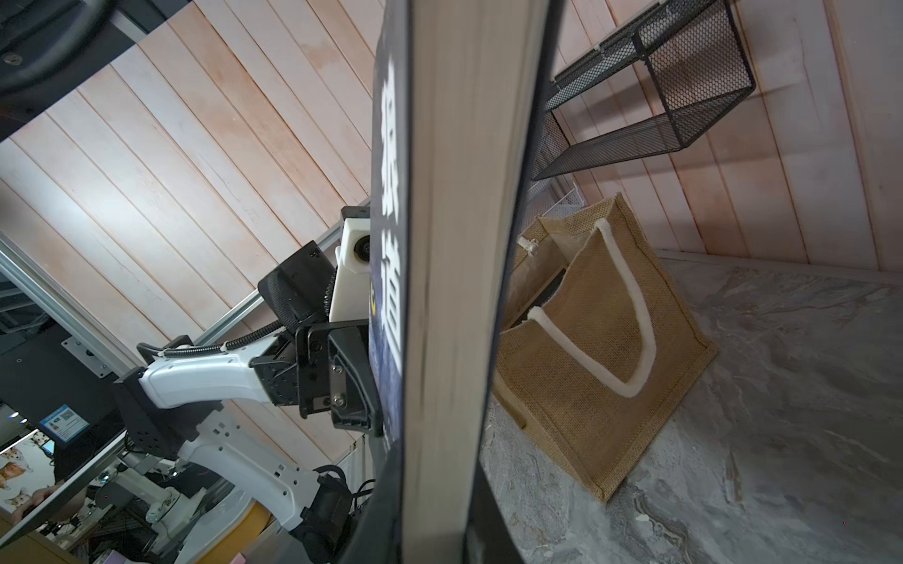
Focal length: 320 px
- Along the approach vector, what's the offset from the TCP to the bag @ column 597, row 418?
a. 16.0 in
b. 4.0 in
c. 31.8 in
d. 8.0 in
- d
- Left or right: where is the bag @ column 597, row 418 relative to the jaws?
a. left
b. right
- b
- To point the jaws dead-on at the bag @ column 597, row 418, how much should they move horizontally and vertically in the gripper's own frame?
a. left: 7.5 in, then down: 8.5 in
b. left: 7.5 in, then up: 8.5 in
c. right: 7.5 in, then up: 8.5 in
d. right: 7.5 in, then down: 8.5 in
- d
